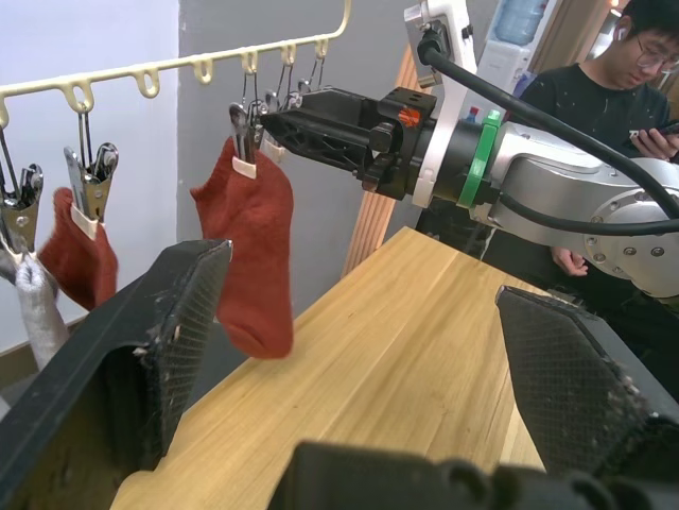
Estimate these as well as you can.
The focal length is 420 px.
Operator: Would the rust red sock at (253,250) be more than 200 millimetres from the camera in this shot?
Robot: yes
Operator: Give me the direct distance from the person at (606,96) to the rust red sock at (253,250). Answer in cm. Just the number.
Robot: 96.8
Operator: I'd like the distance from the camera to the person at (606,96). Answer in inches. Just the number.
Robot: 36.5
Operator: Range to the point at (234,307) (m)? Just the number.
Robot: 0.345
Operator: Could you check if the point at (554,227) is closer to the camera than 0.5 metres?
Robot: yes
